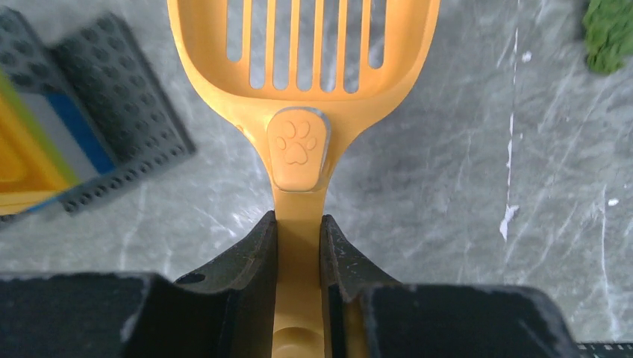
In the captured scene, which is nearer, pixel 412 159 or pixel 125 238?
pixel 412 159

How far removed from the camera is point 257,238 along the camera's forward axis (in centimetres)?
10.8

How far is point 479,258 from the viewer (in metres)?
0.28

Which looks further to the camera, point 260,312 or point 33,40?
point 33,40

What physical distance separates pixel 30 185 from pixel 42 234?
0.18 m

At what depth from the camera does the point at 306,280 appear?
0.14m

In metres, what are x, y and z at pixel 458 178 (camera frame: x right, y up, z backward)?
(0.121, 0.002, -0.272)

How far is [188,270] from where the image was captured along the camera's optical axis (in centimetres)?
31.1

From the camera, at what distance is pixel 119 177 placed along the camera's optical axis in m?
0.28

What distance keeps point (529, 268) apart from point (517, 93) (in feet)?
0.50

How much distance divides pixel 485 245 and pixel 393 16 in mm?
226

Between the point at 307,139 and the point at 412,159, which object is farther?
the point at 412,159

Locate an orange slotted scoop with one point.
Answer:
[301, 45]

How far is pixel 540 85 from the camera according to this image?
0.826 feet

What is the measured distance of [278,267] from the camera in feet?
0.44

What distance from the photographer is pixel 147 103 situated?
26.1 centimetres

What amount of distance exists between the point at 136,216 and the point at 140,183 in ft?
0.11

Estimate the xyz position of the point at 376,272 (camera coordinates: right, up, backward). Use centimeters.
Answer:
(1.5, -2.3, -8.1)
